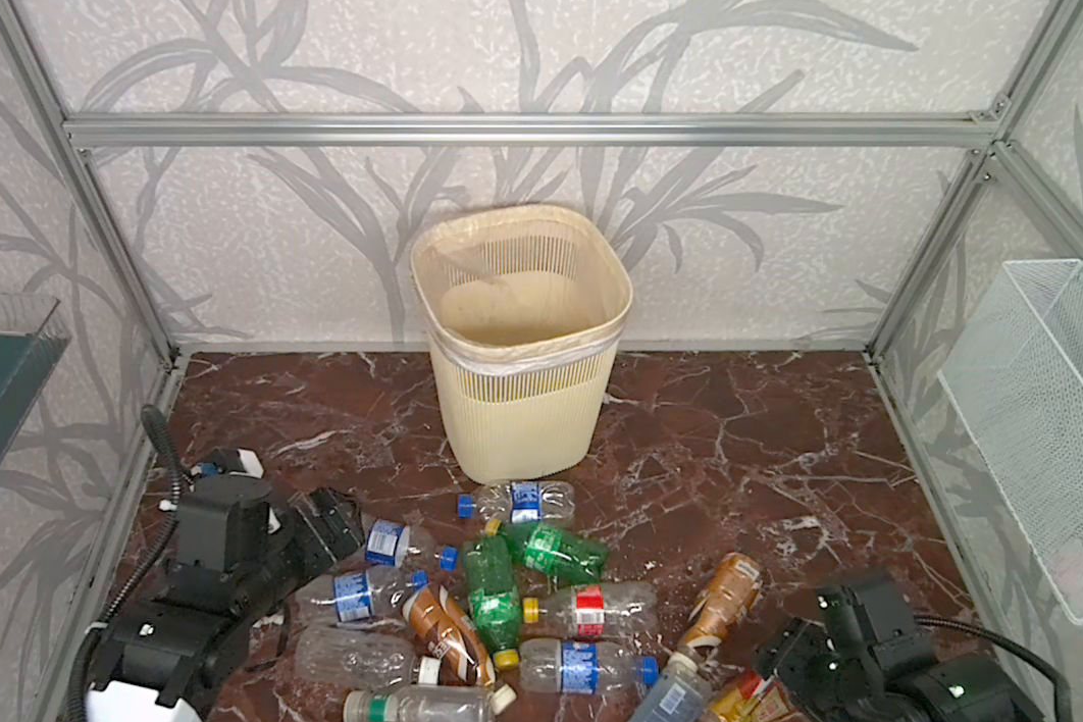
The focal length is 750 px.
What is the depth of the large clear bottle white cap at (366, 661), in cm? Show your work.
Edge pixels: (293, 661), (440, 661)
Physical size ≈ 16.6 cm
Size in the image = 440 - 293 = 147 px
Depth = focal length * physical size / size in the image = 750 * 16.6 / 147 = 84.7 cm
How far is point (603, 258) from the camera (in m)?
0.948
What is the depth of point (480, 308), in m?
1.079
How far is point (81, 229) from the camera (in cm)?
105.1
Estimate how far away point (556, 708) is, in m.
0.869
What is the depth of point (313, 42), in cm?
90.7
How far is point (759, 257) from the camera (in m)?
1.170
